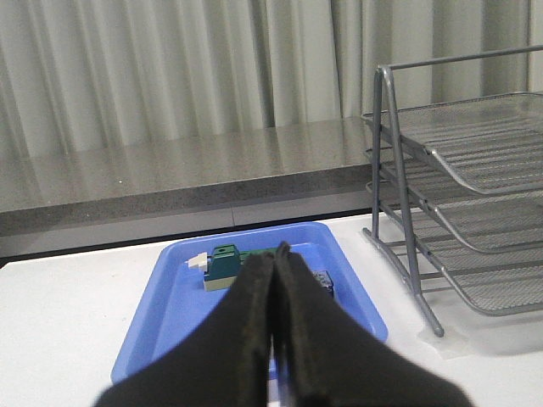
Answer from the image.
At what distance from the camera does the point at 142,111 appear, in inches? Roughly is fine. 51 inches
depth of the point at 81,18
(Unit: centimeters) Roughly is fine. 119 centimeters
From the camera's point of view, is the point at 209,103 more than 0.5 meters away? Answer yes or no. Yes
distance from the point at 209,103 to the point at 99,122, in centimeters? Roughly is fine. 34 centimeters
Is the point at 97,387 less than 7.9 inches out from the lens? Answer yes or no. No
